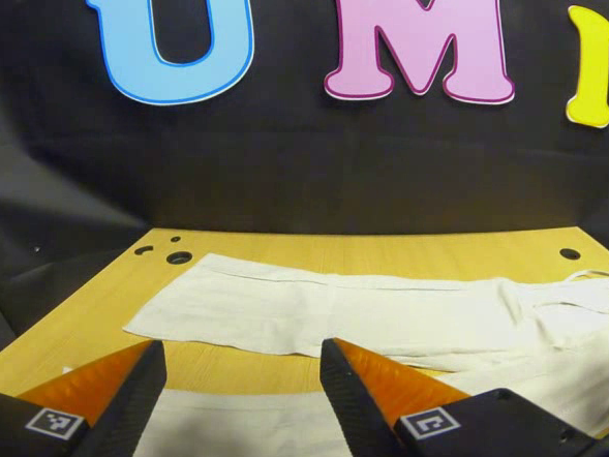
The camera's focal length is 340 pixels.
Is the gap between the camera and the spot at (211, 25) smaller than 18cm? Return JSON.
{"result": false}
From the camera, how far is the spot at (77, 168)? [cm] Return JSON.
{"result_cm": 58.8}
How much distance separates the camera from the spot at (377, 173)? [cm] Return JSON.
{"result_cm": 58.3}
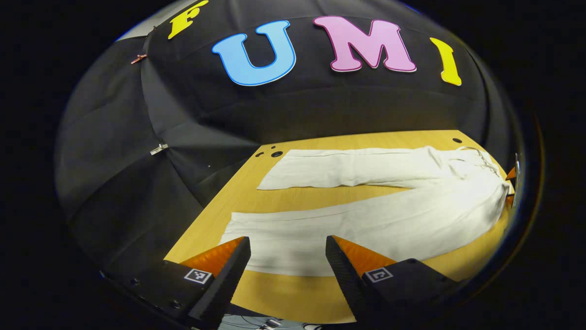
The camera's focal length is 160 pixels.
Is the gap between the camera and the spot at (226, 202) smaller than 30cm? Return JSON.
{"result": false}
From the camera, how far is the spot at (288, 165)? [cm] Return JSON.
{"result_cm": 55.0}
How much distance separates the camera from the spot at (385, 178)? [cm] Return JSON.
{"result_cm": 34.1}
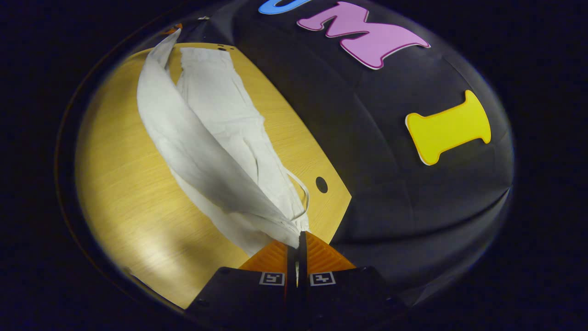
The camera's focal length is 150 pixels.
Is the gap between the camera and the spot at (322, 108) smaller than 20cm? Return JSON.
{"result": false}
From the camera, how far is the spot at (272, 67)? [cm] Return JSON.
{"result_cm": 46.6}
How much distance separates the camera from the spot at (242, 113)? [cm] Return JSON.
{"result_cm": 33.5}
